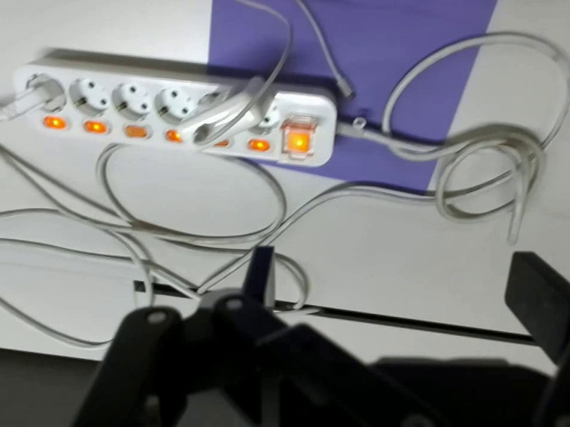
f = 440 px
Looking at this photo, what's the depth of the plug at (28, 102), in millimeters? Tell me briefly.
The depth of the plug at (28, 102) is 428 millimeters.
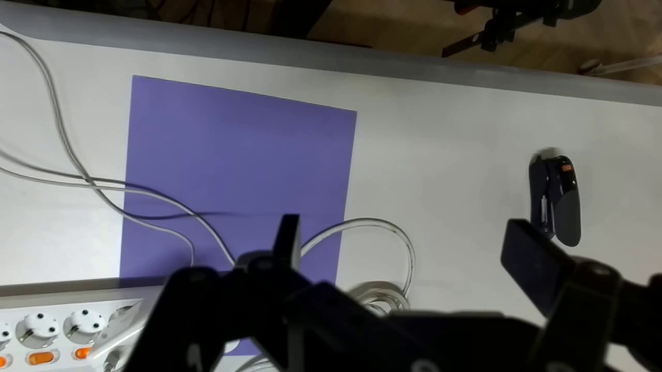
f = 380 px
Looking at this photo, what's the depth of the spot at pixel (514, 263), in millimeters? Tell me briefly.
The depth of the spot at pixel (514, 263) is 152 millimeters.
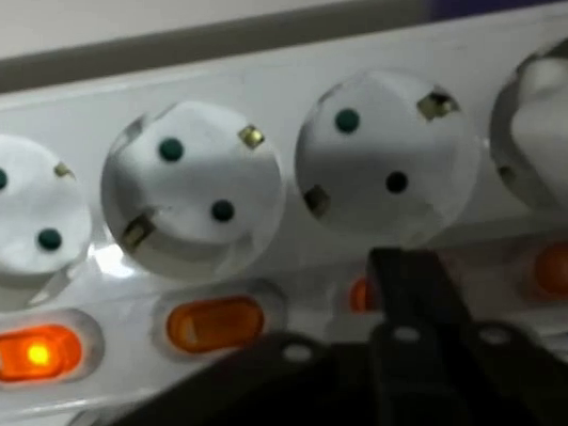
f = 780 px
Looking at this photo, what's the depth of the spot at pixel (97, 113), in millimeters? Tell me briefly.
The depth of the spot at pixel (97, 113) is 163 millimeters.
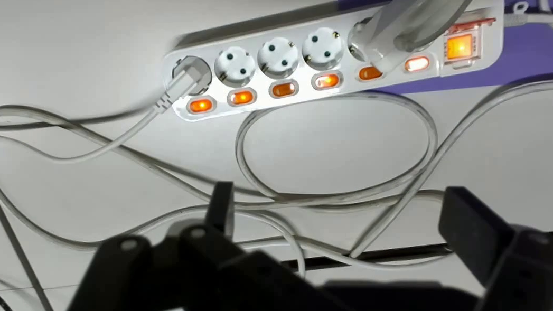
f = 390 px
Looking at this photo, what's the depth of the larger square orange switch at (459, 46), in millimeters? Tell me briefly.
The depth of the larger square orange switch at (459, 46) is 354 millimeters.
